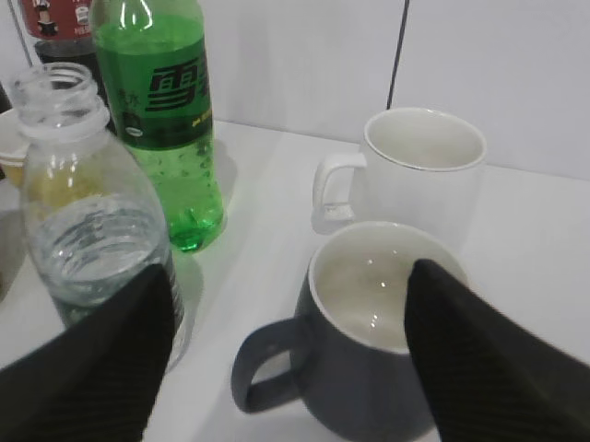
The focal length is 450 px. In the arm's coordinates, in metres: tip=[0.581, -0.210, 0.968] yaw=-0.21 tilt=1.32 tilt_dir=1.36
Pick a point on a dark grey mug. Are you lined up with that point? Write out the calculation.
Dark grey mug: at (355, 382)
Going straight down, the gripper lands: below the image
Offset right in the image ≈ 0.026 m
Offset up in the image ≈ 0.026 m
Image right, in the arm's axes = (cos(yaw), sin(yaw)) = (cos(-0.21), sin(-0.21)) = (0.978, -0.208)
Image up, in the arm's axes = (-sin(yaw), cos(yaw)) = (0.208, 0.978)
Move = offset right × image right + offset up × image up = 0.026 × (0.978, -0.208) + 0.026 × (0.208, 0.978) = (0.031, 0.020) m
Target = tip + move = (0.581, -0.210) + (0.031, 0.020) = (0.612, -0.190) m
Length of the move = √(0.031² + 0.020²) = 0.037 m
Lined up (within 0.02 m)? 0.037 ≥ 0.02, so no
